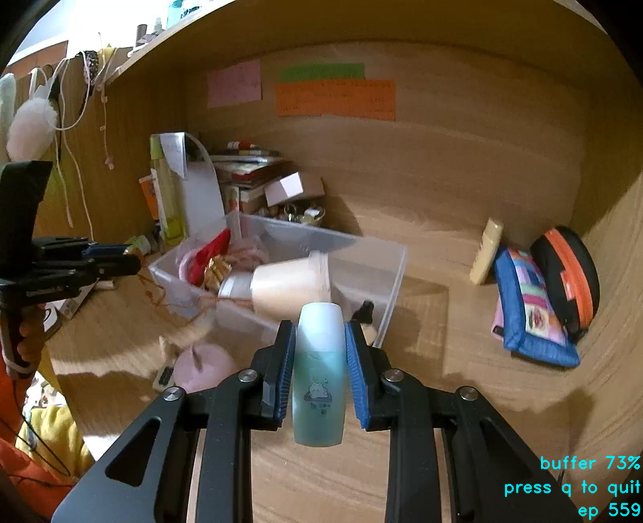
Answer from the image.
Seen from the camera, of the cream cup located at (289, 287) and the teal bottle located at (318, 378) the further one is the cream cup.
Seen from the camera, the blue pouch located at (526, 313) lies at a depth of 0.191 m.
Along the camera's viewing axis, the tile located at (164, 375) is 0.194 m out.
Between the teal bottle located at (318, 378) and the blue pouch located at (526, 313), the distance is 0.241 m.
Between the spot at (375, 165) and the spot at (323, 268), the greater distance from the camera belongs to the spot at (375, 165).
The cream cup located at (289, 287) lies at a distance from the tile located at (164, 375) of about 0.156 m.
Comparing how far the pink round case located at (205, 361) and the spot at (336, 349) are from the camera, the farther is the pink round case located at (205, 361).
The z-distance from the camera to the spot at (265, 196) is 0.398 m.
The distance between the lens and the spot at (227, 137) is 0.443 m.
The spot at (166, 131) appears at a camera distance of 0.420 m.
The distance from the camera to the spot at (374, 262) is 0.297 m.
